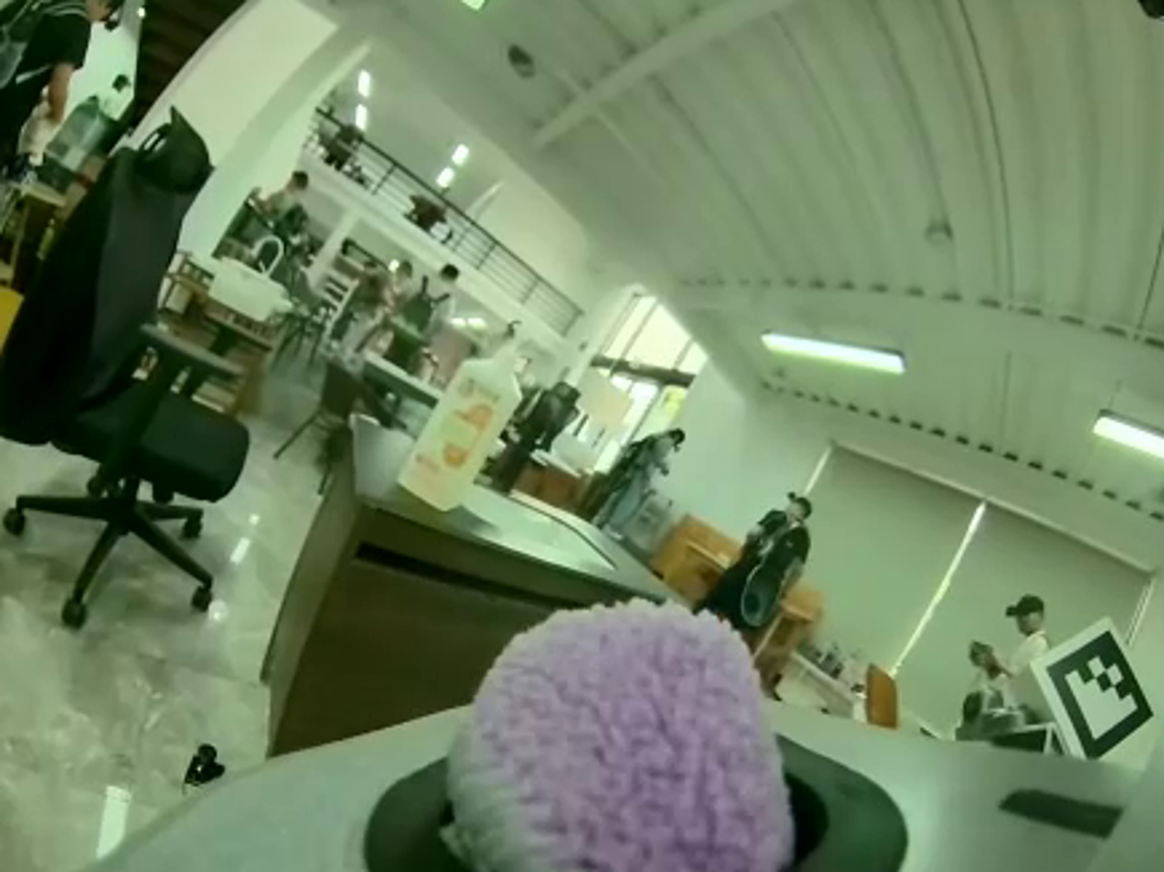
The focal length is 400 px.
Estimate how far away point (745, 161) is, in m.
2.01
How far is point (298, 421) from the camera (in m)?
2.54
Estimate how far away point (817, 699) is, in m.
3.19
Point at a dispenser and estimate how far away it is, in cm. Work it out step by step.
Pixel: (450, 434)
Edges: (443, 396), (501, 430)
Size in the image = sqrt((501 - 443)**2 + (430 - 396)**2) = 67 px
Physical size ~ 10.6 cm
Depth = focal length * physical size / size in the image = 400 * 10.6 / 67 = 63.3 cm
